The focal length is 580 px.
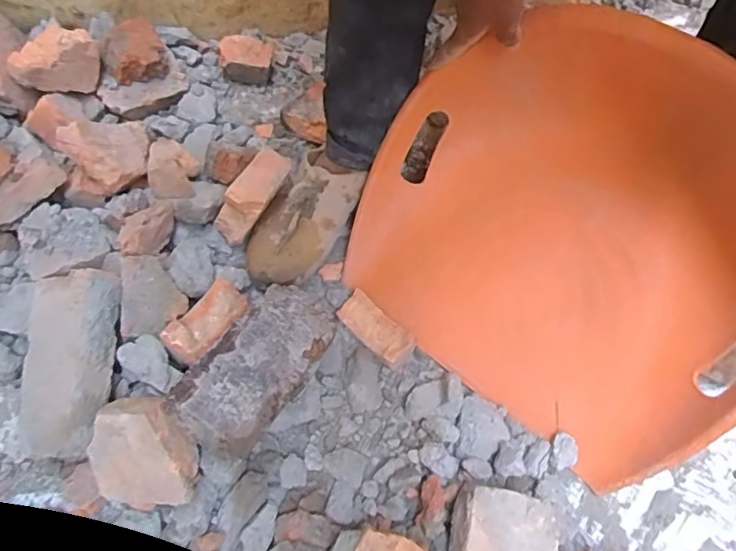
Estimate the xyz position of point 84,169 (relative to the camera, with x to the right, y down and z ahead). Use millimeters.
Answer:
(-323, -121, 661)

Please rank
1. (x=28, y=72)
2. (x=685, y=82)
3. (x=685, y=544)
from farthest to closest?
(x=28, y=72) → (x=685, y=544) → (x=685, y=82)

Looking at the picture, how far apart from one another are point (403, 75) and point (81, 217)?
0.411 m

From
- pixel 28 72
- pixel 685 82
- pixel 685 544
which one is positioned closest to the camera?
pixel 685 82

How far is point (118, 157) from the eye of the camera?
26.23 inches

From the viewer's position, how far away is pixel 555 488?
23.13 inches

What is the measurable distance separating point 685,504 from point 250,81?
773 millimetres

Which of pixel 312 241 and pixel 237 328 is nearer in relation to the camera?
pixel 237 328

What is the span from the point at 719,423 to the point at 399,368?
0.311 metres

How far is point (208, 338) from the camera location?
22.09 inches

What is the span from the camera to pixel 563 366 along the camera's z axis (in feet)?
2.055

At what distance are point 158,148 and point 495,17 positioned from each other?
409 mm

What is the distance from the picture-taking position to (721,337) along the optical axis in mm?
561

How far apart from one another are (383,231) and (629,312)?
0.281 m

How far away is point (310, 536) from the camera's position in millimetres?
548

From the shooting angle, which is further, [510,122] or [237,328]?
[510,122]

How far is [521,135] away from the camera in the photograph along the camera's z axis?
2.118ft

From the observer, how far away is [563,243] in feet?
2.098

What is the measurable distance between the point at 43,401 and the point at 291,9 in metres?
0.628

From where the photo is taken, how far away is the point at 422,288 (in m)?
0.672

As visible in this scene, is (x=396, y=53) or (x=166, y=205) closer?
(x=396, y=53)

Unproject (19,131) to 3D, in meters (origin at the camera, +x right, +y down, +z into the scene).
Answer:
(-0.407, -0.169, 0.677)

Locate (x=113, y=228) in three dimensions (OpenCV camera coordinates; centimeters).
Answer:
(-28.8, -5.3, 65.8)
